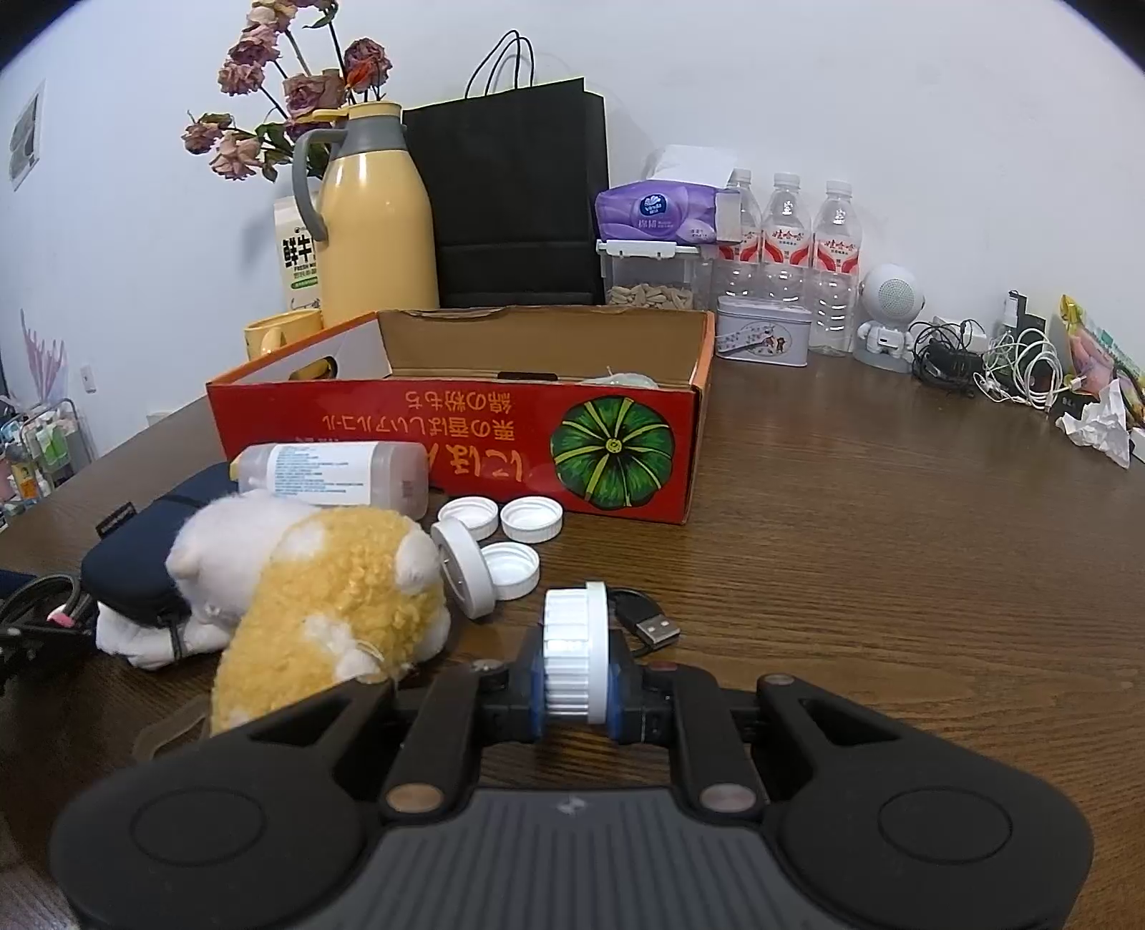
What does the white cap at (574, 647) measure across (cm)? 1.4 cm.
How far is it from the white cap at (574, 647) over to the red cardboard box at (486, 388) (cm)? 16.9 cm.
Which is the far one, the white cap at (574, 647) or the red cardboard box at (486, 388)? The red cardboard box.
